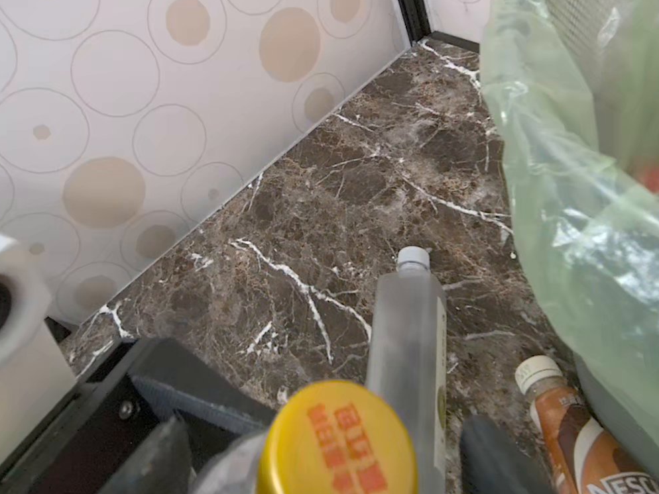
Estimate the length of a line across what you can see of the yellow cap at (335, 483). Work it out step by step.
Actual size ≈ 2.8 cm
Edges: (257, 483), (416, 483)
Size in the image = 416 - 257 = 159 px
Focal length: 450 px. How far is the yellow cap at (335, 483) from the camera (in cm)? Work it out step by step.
Depth = focal length · actual size / size in the image = 450 · 2.8 / 159 = 7.9 cm
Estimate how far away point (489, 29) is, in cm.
18.1
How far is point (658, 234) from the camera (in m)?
0.104
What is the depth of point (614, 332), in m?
0.115
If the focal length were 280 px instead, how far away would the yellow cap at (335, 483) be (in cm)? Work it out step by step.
Depth = focal length · actual size / size in the image = 280 · 2.8 / 159 = 4.9 cm
